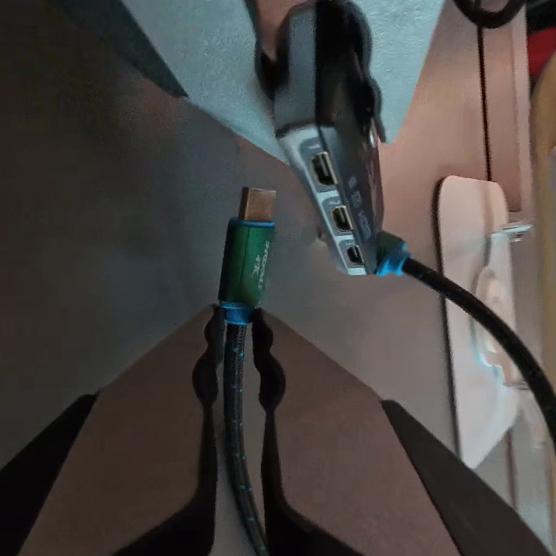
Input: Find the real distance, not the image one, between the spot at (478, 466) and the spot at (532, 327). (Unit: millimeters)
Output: roughly 229 millimeters
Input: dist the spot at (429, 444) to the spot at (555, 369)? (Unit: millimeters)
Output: My estimate is 216 millimeters.
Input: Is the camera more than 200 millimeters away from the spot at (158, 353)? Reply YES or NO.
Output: NO
